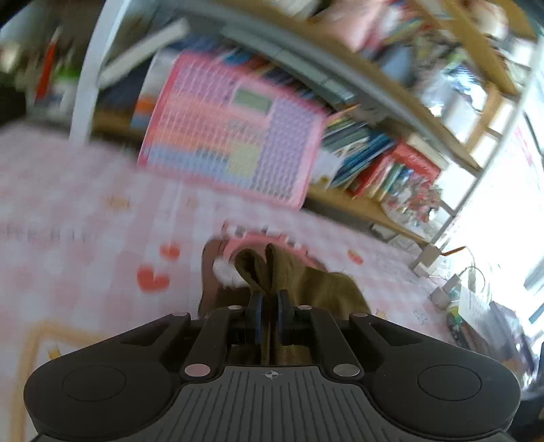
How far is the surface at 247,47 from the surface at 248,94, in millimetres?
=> 98
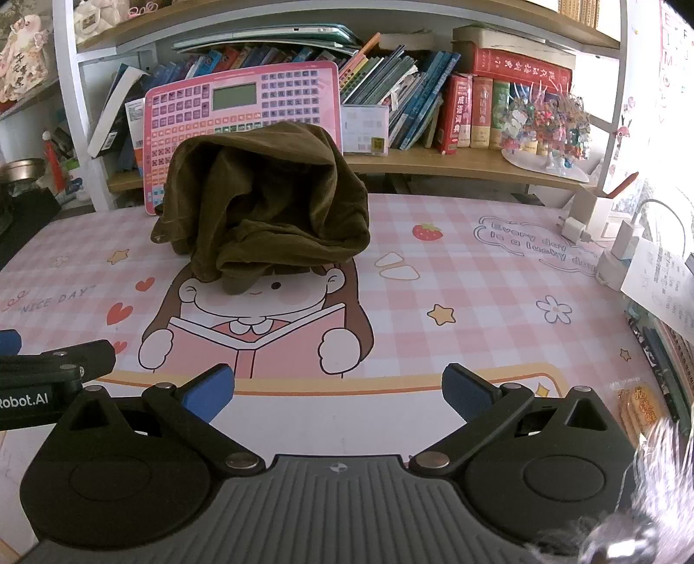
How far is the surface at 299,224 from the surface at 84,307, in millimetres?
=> 265
